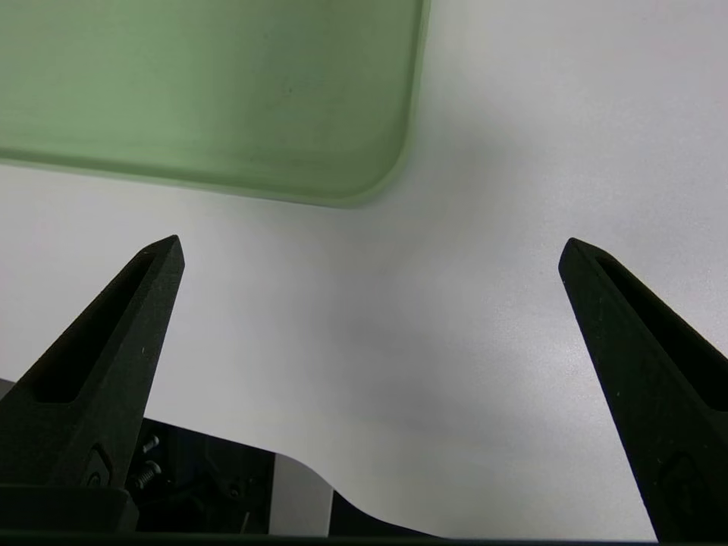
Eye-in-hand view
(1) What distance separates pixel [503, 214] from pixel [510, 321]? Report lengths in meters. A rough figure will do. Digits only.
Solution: 0.05
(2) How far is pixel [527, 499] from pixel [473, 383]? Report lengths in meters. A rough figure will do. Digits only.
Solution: 0.06
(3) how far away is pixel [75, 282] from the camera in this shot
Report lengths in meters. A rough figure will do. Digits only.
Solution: 0.27
